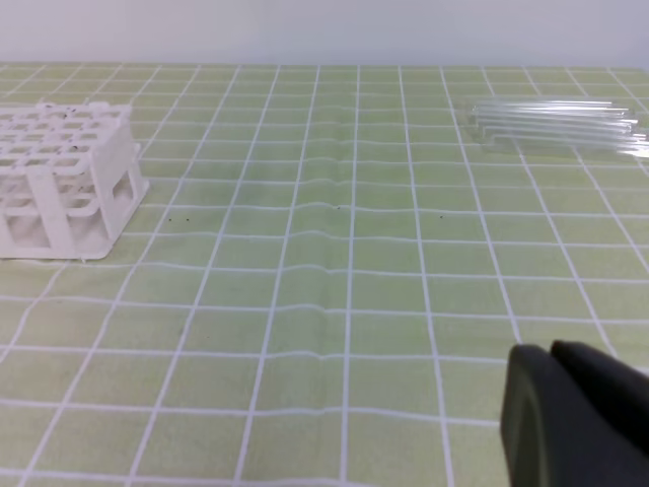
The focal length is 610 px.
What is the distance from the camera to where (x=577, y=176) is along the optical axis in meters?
0.497

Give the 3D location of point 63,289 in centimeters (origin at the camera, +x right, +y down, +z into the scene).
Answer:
(-15.2, 1.7, 37.9)

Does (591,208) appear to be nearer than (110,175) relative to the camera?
No

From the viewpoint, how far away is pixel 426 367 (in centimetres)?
32.0

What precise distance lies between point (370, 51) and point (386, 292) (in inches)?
17.86

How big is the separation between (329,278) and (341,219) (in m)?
0.073

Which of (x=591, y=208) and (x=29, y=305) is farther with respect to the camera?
(x=591, y=208)

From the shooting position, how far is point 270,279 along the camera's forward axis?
0.385 m

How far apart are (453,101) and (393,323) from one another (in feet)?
1.193

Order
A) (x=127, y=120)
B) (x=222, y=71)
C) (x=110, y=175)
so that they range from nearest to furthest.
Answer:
(x=110, y=175), (x=127, y=120), (x=222, y=71)

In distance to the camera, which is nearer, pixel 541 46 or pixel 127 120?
pixel 127 120

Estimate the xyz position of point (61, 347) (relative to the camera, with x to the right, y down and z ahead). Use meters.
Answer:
(-0.137, 0.047, 0.336)

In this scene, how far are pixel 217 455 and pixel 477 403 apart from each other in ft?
0.413

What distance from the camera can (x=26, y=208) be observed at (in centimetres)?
38.5

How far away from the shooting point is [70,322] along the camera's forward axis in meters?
0.354

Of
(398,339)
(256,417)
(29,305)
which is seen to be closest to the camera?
(256,417)

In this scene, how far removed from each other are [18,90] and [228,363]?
0.506m

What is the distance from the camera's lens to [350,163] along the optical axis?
0.520 meters

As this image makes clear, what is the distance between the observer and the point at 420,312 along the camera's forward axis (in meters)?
0.357

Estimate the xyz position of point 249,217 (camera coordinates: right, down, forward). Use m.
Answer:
(-0.046, -0.032, 0.448)

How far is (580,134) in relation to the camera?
0.565 metres

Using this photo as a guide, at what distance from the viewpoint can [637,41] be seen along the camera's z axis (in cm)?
71.7

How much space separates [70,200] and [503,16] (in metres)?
0.543
